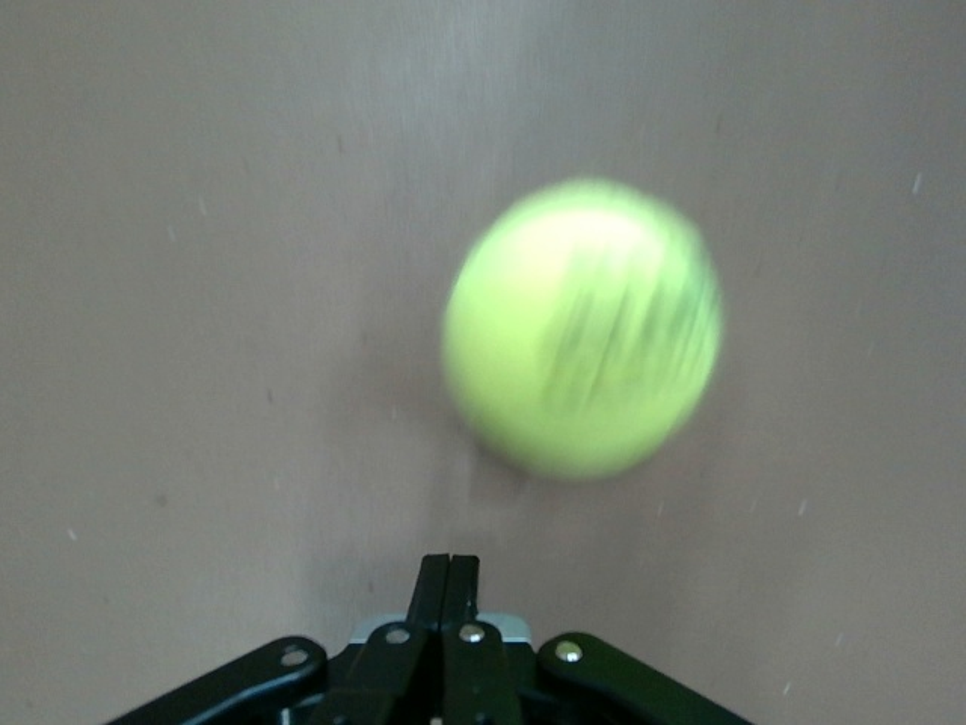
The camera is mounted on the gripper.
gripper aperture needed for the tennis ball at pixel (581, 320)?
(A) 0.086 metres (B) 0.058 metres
A
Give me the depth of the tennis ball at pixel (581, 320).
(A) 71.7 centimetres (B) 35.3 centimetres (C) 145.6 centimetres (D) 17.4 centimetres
D
